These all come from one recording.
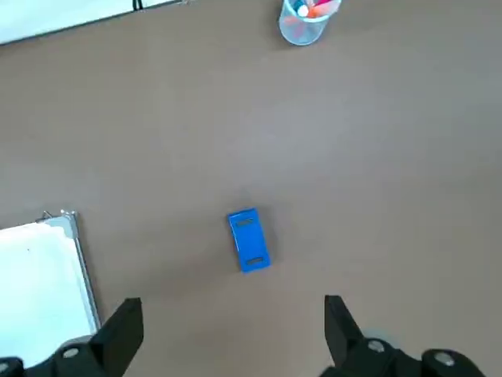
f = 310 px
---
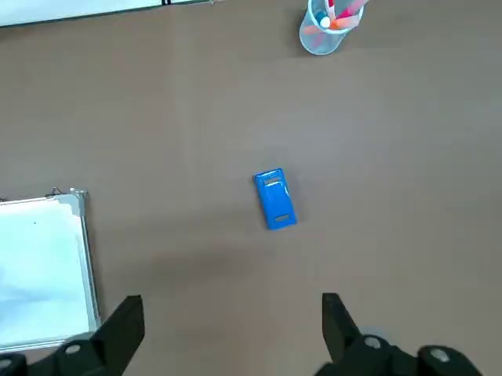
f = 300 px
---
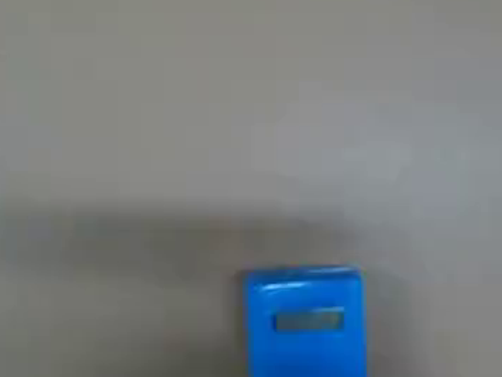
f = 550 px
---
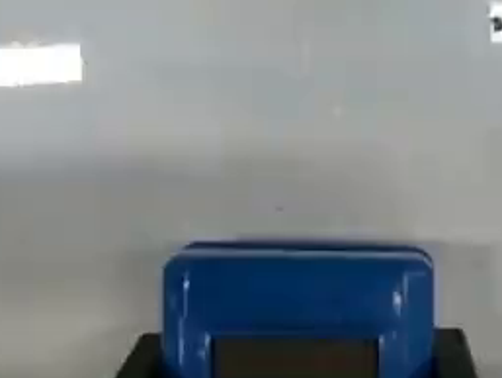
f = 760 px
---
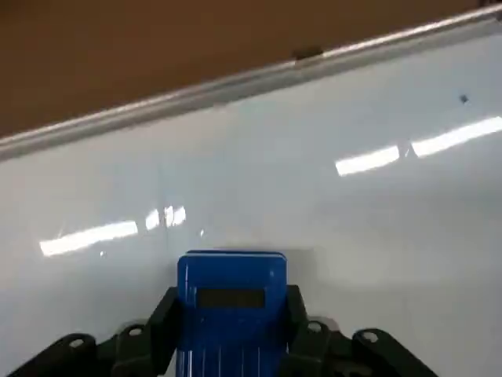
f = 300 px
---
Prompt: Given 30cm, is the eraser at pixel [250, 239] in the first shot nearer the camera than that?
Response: no

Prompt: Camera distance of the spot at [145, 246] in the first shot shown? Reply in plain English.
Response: About 59cm from the camera.

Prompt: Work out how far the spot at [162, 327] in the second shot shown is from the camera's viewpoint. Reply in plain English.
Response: I'd say 60cm.

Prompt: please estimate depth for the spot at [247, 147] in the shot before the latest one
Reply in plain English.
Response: 18cm.

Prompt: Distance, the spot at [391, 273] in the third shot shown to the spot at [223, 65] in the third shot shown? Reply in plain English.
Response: Close to 13cm.

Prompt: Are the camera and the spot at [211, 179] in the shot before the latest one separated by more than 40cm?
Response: no

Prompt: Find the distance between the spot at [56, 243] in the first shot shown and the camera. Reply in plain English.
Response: Its depth is about 58cm.

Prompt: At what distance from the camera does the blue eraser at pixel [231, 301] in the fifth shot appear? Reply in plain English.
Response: 13cm.

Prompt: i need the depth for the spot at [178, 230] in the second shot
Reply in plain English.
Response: Looks like 59cm.

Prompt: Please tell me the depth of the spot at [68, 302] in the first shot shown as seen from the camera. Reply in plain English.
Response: That's 58cm.

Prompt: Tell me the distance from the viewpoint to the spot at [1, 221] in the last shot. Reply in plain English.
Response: It's about 20cm away.

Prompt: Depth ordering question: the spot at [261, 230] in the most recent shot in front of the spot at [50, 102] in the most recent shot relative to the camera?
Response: yes

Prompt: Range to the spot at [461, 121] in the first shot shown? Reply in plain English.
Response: Around 57cm.

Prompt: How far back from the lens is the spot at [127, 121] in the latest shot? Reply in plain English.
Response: I'd say 20cm.

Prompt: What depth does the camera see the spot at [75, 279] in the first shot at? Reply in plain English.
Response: 58cm from the camera.

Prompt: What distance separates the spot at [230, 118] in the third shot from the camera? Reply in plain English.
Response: Depth: 27cm.

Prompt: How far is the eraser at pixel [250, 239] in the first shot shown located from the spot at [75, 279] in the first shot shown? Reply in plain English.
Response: Somewhere around 34cm.

